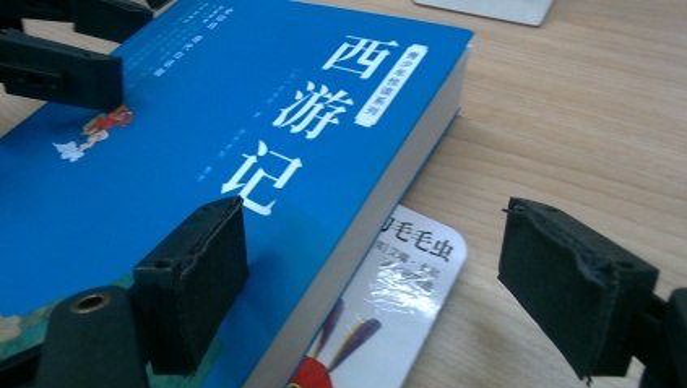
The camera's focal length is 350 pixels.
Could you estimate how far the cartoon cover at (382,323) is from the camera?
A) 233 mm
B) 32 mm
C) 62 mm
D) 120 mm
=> D
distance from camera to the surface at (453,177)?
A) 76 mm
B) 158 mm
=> B
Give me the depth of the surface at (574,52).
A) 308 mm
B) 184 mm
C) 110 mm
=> B
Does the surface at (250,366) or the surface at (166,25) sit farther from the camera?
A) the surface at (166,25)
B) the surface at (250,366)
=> A
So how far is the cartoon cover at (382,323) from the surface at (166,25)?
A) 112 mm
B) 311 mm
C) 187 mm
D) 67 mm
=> C
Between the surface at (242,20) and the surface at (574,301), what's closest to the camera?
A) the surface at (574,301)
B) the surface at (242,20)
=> A
